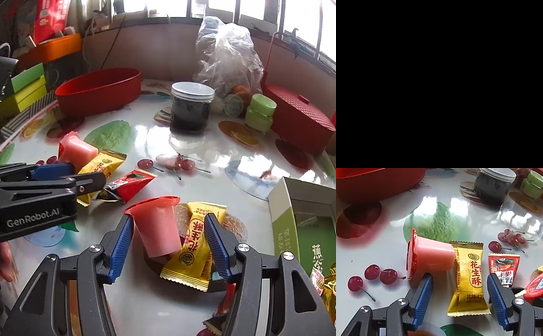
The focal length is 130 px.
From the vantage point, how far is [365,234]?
0.508 feet

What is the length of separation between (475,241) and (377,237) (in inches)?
4.88

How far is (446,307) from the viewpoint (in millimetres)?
118

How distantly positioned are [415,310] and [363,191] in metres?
0.188

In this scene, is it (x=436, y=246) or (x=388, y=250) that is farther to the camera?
(x=388, y=250)

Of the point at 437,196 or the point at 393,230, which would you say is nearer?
the point at 393,230

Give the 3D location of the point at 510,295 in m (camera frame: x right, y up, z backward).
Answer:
(0.047, -0.032, -0.078)

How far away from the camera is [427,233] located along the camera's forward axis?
0.532 ft

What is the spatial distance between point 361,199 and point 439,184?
147 mm

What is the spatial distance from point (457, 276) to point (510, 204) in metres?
0.196

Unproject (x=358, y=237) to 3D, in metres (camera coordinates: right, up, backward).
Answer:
(-0.109, 0.017, -0.152)

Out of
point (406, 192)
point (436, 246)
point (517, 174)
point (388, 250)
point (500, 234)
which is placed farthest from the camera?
point (517, 174)

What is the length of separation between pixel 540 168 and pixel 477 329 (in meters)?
0.403

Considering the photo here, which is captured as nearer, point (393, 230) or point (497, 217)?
point (393, 230)

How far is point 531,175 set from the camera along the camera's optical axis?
20.5 cm

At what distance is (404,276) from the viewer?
13.2 cm

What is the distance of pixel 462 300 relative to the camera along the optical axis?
106 mm

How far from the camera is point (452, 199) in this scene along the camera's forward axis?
0.671 ft

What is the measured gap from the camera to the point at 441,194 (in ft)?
0.694

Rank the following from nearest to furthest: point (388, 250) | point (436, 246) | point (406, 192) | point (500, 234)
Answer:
1. point (436, 246)
2. point (388, 250)
3. point (500, 234)
4. point (406, 192)

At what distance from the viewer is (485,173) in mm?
179

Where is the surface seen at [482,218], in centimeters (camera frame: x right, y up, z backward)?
(6.3, 5.0, -18.6)

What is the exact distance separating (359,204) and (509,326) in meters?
0.249
